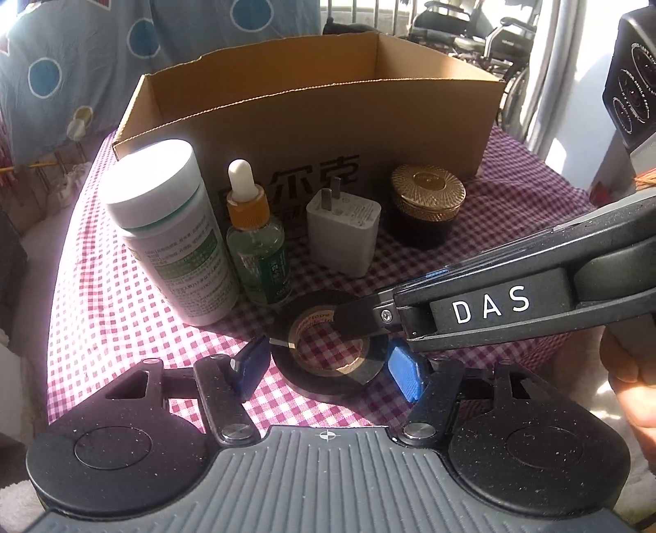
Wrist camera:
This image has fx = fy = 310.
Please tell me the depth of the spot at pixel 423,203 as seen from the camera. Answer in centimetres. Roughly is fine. About 19 cm.
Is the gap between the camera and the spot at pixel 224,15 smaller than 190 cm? Yes.
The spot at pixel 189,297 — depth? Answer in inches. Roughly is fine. About 6 in.
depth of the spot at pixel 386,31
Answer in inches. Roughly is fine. About 52 in.
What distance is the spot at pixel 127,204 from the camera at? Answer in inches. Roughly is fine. About 4 in.
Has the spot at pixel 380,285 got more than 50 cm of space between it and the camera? No.
